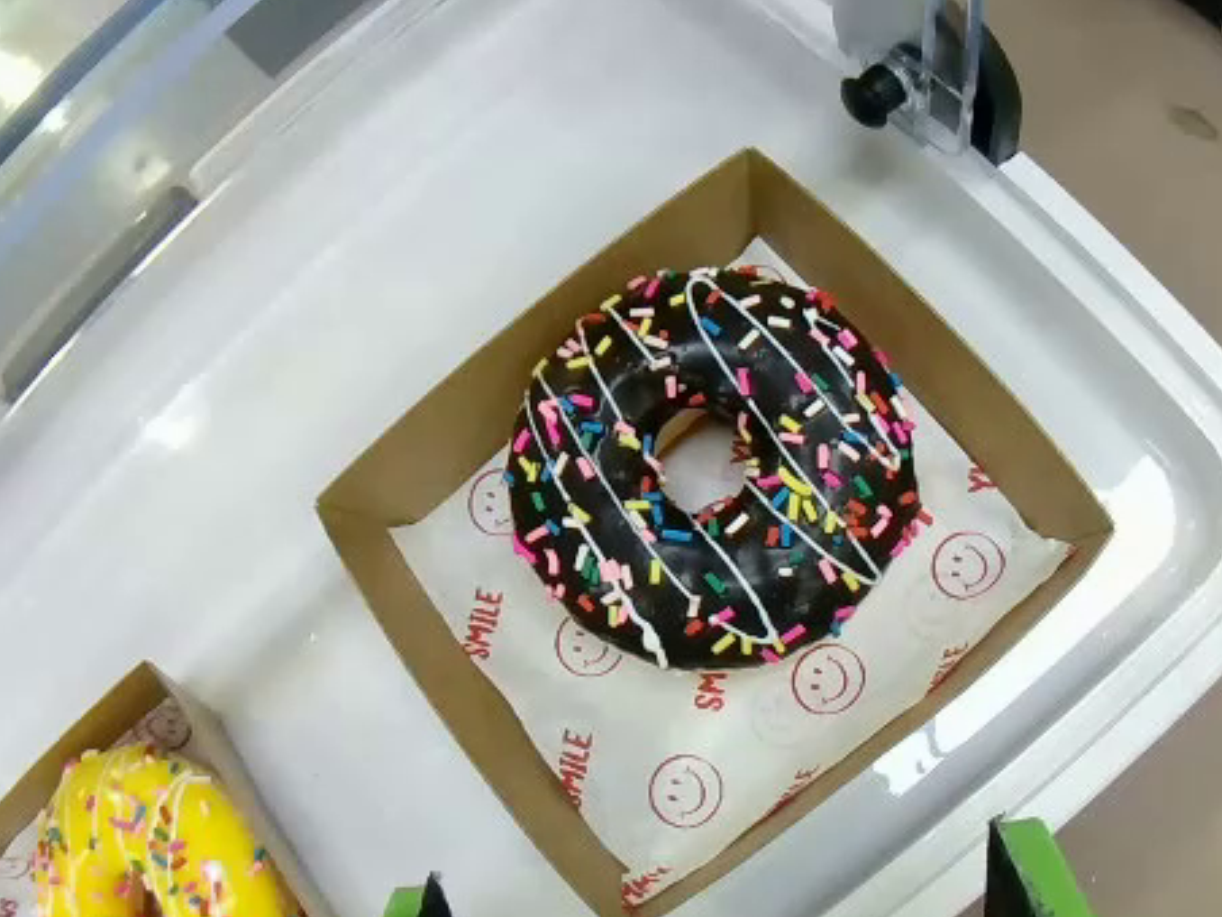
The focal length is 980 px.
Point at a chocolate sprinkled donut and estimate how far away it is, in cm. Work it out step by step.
Location: (736, 585)
Edges: (578, 321), (847, 618)
Span in the image = √((847 − 578)² + (618 − 321)²) = 401 px
True span ≈ 9.1 cm
Depth = focal length × true span ÷ span in the image = 980 × 9.1 ÷ 401 = 22.2 cm
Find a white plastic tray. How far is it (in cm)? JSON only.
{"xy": [593, 47], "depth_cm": 27.5}
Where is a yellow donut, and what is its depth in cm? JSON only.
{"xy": [166, 910], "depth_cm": 21.9}
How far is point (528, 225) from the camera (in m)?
0.269
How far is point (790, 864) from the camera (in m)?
0.222
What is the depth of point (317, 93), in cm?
27.7
